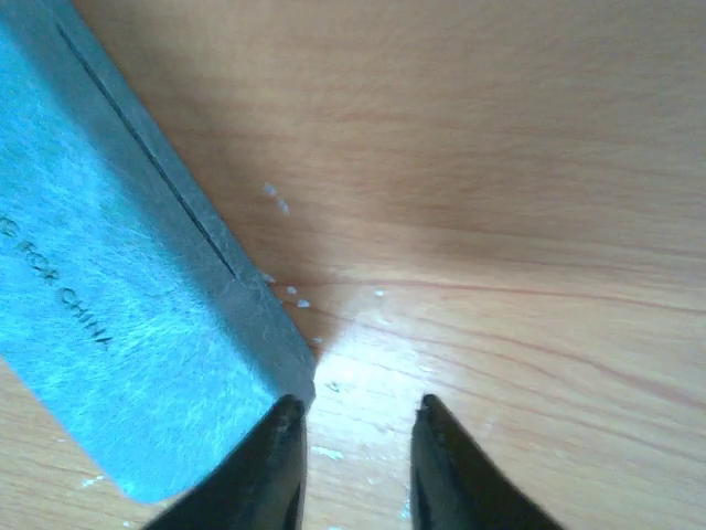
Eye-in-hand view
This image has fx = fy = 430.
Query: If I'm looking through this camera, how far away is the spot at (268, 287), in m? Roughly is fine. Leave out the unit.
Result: 0.13
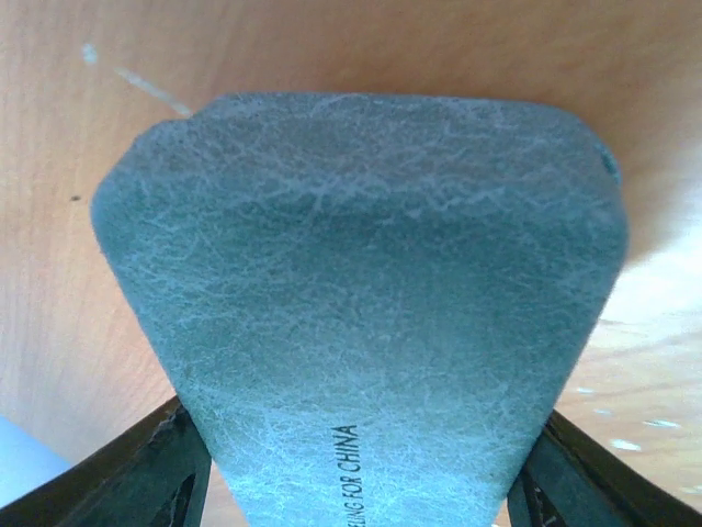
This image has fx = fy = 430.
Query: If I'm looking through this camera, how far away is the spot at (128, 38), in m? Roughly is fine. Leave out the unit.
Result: 0.09
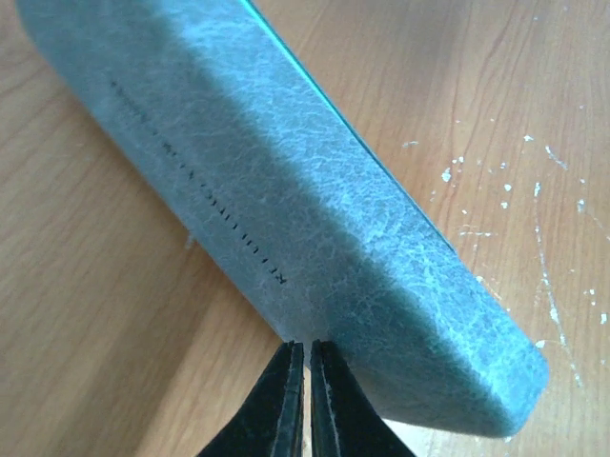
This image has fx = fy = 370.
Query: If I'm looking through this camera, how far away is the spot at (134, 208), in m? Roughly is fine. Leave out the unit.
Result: 0.13
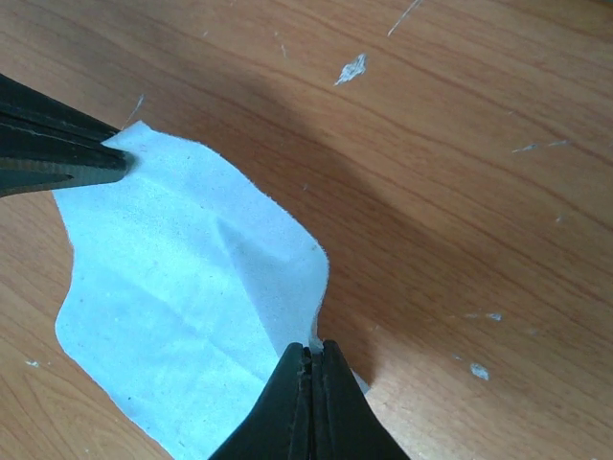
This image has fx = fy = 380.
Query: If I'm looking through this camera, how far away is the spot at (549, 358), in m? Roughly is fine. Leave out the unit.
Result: 0.11
